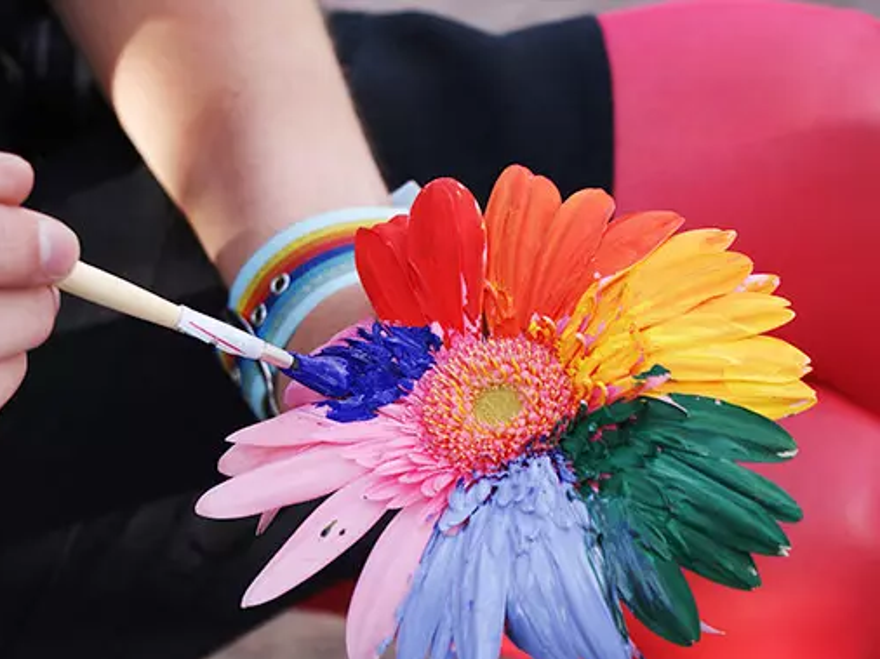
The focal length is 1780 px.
Can you tell whether the rainbow bracelet at (296, 286) is broader than 39 millimeters?
No.

which is nearer, the pink petal at (280, 484) or the rainbow bracelet at (296, 286)
The pink petal.

What does the pink petal at (280, 484) measure across?
8 millimeters.

